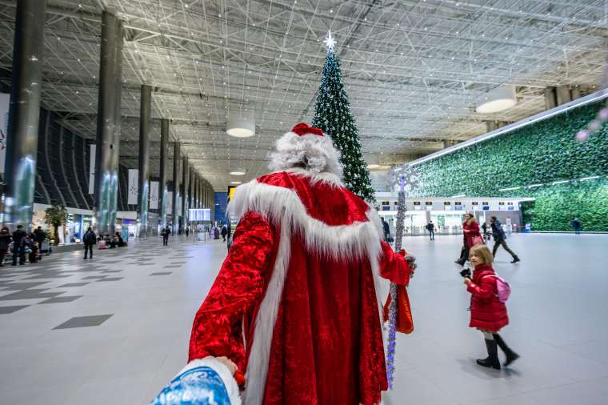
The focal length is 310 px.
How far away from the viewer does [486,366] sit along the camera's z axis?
2.52 metres

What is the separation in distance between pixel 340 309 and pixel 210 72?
72.3 ft

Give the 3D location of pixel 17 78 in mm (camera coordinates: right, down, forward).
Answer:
(-9638, -4181, 10312)

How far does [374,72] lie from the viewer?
19.5 metres

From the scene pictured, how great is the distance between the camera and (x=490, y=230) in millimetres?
25484

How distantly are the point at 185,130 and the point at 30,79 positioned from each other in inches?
894

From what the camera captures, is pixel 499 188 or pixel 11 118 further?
pixel 499 188

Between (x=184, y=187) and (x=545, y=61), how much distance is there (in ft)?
124

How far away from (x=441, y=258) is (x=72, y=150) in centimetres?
3257

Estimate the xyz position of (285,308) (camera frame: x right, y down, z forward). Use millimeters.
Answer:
(-65, 367, 1063)

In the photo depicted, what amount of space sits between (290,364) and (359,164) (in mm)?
5009

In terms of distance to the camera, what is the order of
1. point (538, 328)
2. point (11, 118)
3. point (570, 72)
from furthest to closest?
point (570, 72)
point (11, 118)
point (538, 328)

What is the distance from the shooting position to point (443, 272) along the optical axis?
23.2 feet

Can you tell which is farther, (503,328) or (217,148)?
(217,148)

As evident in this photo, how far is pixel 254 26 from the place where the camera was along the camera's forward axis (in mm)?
15711

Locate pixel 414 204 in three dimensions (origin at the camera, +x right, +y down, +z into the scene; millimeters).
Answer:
(9634, 175, 26875)

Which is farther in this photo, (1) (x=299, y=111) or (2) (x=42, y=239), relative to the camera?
(1) (x=299, y=111)

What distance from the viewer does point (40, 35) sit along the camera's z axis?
10.8 metres

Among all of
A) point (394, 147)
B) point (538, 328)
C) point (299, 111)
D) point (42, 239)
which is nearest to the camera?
point (538, 328)

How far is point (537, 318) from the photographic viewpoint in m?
3.59

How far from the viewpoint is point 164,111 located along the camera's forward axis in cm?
2731

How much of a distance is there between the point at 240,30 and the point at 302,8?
12.3 ft

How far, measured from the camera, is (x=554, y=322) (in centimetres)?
345
